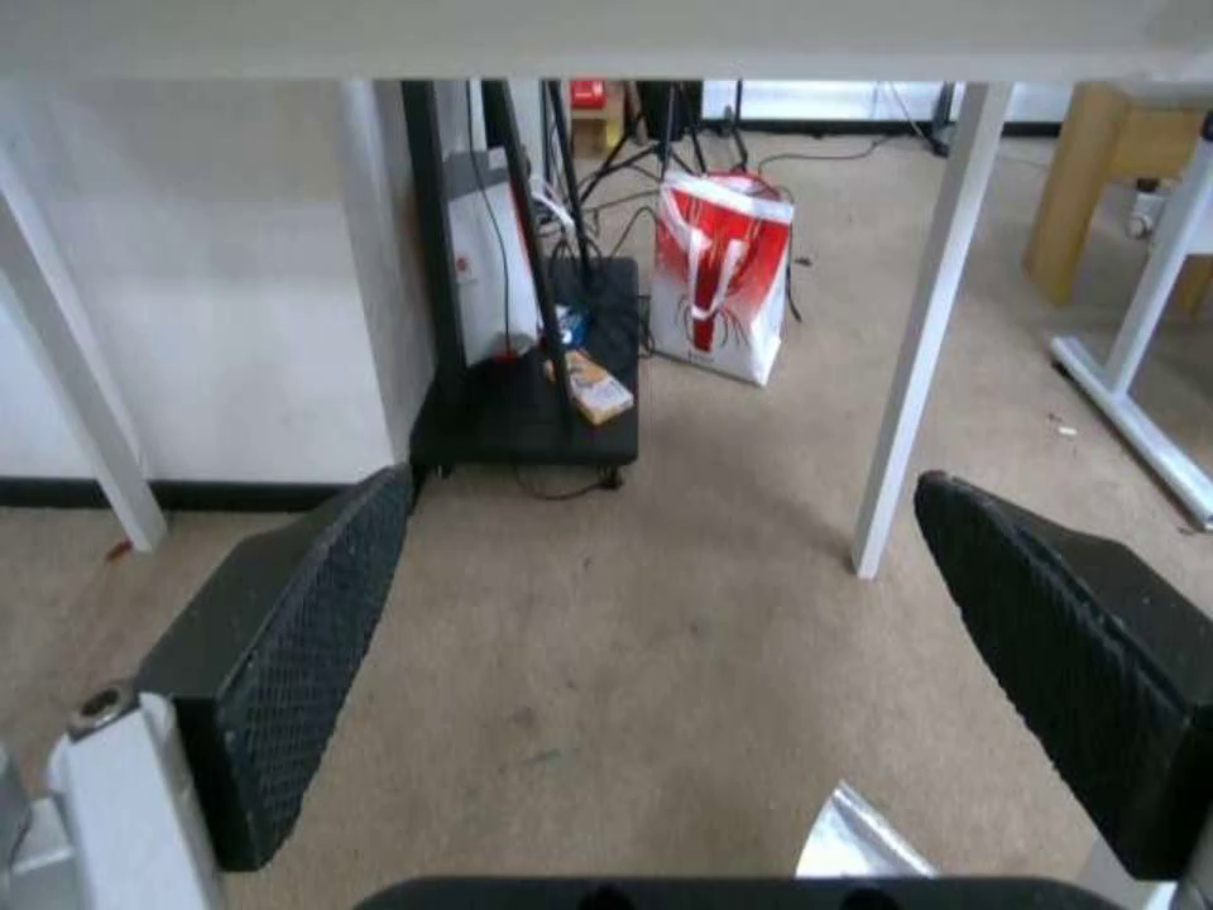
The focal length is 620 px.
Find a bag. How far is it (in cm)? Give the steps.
Position in the image: (722, 223)
Edges: (655, 270), (785, 283)
Size in pixels = sqrt((785 - 655)^2 + (283 - 270)^2) = 131 px
Real size ≈ 28.7 cm
Distance = focal length * real size / size in pixels = 620 * 28.7 / 131 = 135.8 cm
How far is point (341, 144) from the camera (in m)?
0.845
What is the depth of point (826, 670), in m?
0.895
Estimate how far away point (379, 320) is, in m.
0.990
